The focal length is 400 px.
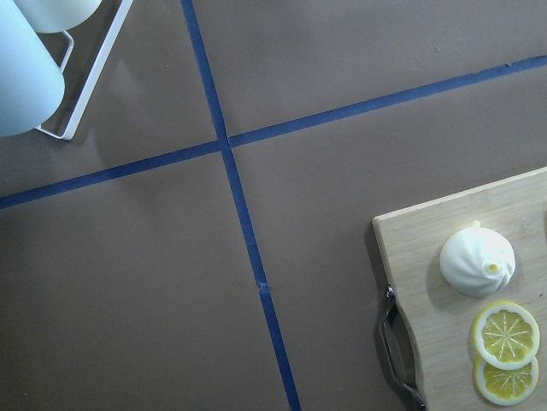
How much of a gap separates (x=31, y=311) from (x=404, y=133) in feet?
1.232

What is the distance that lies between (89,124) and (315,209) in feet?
0.711

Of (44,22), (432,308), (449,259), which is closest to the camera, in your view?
(44,22)

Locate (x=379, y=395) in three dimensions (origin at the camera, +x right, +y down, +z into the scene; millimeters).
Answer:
(99, 174, 370)

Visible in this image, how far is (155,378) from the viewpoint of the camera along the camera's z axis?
36.5cm

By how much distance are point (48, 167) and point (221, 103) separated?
0.543 feet

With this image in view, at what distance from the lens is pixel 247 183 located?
36.0 centimetres

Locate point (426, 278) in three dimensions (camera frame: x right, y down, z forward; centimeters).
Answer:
(13.4, 6.2, 35.0)

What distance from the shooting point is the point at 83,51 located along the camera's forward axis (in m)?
0.349

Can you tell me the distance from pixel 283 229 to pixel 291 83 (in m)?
0.131

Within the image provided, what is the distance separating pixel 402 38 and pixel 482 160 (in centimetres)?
13.2

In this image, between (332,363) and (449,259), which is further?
(332,363)

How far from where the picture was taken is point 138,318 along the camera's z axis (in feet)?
1.190

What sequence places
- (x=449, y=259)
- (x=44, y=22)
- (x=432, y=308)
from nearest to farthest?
(x=44, y=22) → (x=449, y=259) → (x=432, y=308)

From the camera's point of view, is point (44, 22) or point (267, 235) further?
point (267, 235)

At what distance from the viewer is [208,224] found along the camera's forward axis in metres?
0.361

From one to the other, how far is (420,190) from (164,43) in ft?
0.871

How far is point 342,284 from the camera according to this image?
0.365m

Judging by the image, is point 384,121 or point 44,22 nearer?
point 44,22

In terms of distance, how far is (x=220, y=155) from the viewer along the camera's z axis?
1.175 ft

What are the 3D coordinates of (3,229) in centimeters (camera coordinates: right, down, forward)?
(-24.3, 2.0, 35.7)

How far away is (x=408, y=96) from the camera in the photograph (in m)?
0.359

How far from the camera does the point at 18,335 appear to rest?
1.183ft
